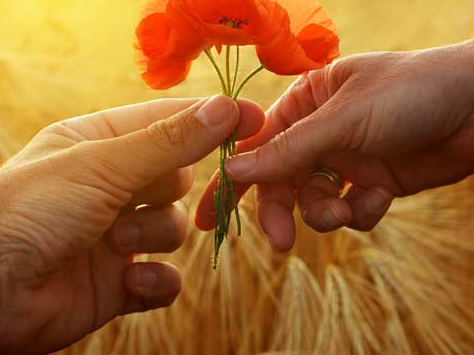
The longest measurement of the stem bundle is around 5.0 inches.
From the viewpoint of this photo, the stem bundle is 29.0 inches away.
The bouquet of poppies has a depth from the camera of 25.2 inches.
